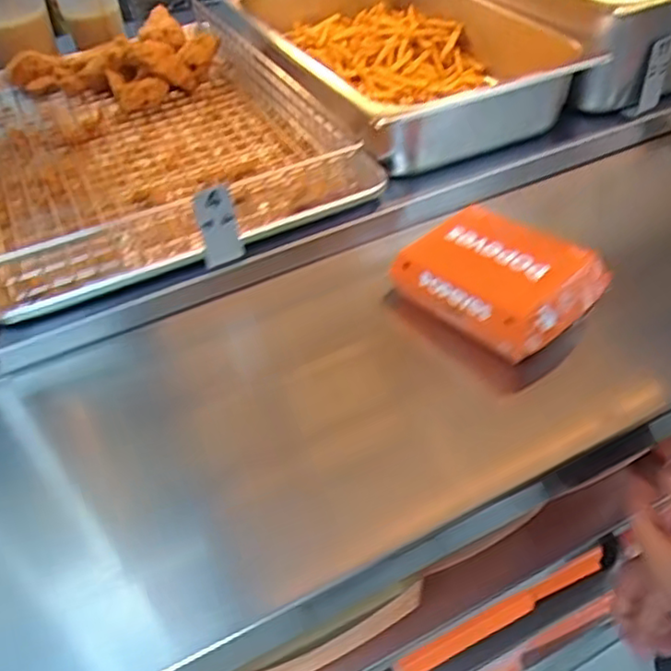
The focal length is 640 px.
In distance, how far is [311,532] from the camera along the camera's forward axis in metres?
0.94

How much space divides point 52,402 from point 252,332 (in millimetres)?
218

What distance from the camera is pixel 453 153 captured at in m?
0.77

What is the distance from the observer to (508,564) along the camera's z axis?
2.478 ft

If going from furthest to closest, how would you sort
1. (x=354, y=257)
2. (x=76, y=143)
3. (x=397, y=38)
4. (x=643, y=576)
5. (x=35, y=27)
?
(x=35, y=27)
(x=397, y=38)
(x=76, y=143)
(x=354, y=257)
(x=643, y=576)

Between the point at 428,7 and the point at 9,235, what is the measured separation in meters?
0.80

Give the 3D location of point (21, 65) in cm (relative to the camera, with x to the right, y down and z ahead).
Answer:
(-47.7, -41.0, 96.8)

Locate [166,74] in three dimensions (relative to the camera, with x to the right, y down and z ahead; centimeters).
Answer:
(-24.8, -38.4, 93.6)

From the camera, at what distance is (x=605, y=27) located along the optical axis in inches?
30.55

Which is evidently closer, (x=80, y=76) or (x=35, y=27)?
(x=80, y=76)

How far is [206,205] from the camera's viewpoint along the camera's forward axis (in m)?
0.61

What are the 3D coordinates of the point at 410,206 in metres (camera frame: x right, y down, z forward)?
(0.090, -0.155, 0.761)

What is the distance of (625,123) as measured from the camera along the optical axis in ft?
2.83

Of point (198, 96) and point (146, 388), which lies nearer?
point (146, 388)

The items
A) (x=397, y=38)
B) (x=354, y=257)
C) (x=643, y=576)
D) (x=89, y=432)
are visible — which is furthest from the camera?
(x=397, y=38)

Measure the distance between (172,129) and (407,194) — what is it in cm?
35.9

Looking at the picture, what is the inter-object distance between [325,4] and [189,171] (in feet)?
1.42

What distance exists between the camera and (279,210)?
727 millimetres

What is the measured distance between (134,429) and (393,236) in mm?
370

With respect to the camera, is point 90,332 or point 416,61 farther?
point 416,61

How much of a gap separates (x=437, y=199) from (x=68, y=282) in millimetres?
428

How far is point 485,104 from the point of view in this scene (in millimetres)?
735

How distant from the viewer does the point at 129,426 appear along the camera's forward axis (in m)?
0.65
